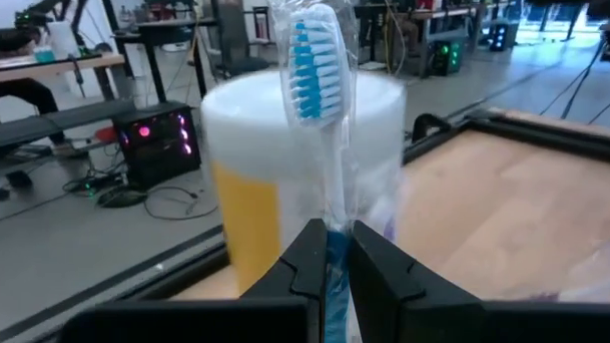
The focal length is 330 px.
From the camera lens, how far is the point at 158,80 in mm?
2728

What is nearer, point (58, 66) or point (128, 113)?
point (58, 66)

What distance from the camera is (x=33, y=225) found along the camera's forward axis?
1.918 m

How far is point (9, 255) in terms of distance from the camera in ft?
5.545

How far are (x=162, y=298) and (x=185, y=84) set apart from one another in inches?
141.03

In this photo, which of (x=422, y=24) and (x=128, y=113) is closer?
(x=128, y=113)

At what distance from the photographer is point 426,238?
379 mm

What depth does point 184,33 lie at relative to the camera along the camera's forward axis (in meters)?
2.705

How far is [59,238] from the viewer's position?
1.799 metres

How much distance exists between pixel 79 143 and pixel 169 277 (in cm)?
253.2

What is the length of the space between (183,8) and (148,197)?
1.616 meters

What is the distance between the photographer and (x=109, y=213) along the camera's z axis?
78.13 inches

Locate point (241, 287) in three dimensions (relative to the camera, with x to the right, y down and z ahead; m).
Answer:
(-0.040, 0.073, 0.203)

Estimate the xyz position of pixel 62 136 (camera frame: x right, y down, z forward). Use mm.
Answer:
(-1760, -251, 2343)

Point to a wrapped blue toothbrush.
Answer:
(314, 81)

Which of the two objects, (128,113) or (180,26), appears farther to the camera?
(180,26)

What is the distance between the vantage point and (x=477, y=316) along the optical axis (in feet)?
0.118

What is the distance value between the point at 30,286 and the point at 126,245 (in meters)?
0.420
